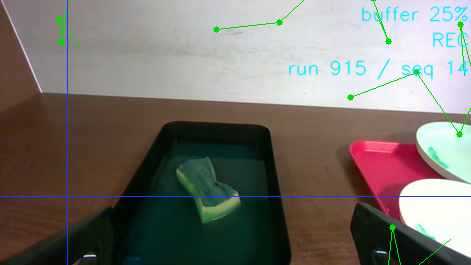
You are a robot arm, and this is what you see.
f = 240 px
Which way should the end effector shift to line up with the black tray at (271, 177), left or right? right
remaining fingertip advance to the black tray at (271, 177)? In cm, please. 21.4
